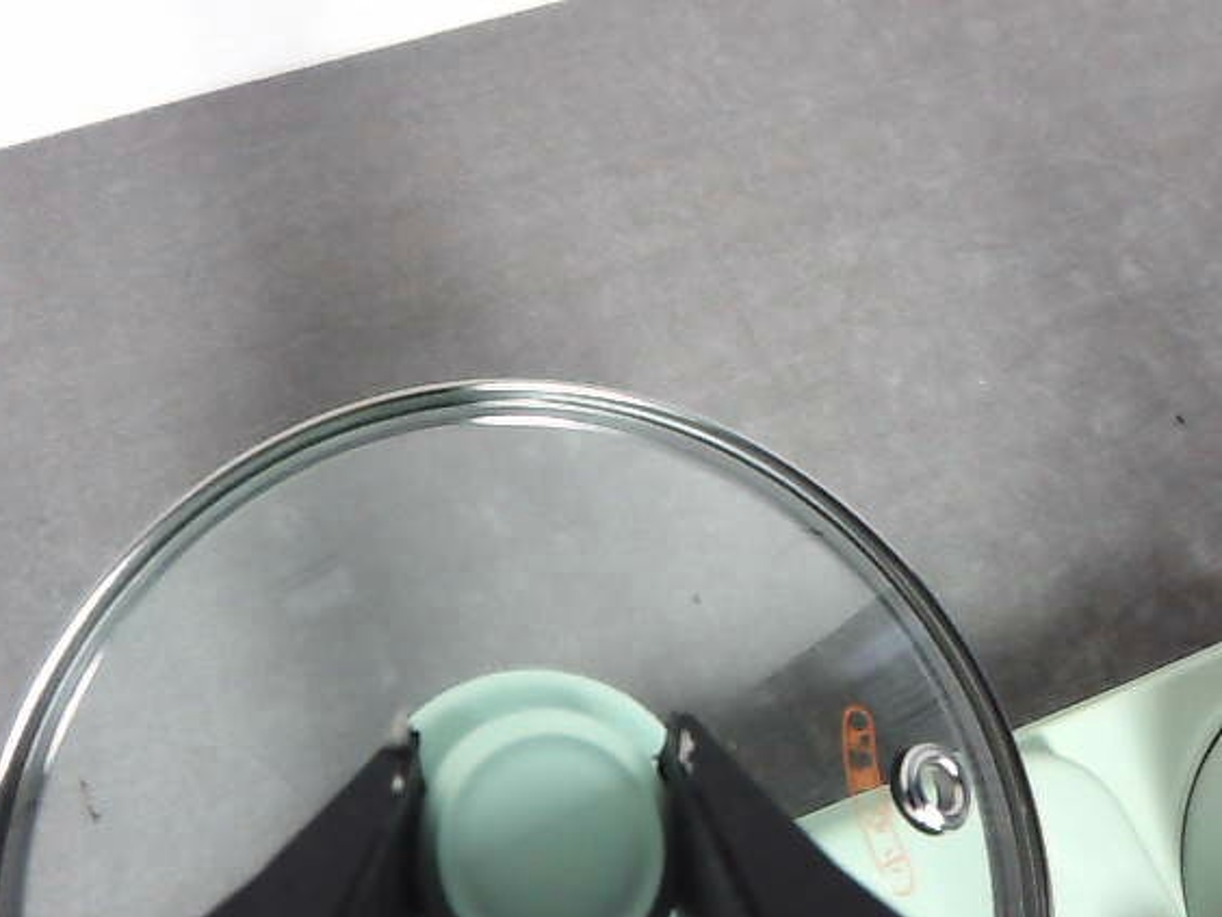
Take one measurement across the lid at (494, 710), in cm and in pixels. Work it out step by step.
Real size ~ 14.9 cm
Opposite edges: (18, 718), (991, 702)
Size in pixels = sqrt((991 - 18)**2 + (718 - 702)**2) = 973 px
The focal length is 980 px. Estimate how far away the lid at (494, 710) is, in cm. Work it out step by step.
Distance = focal length * real size / size in pixels = 980 * 14.9 / 973 = 15.0 cm
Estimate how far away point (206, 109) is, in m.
0.44
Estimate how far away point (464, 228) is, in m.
0.43
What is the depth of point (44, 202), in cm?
42.2
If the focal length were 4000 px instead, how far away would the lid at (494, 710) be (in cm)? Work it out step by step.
Distance = focal length * real size / size in pixels = 4000 * 14.9 / 973 = 61.3 cm
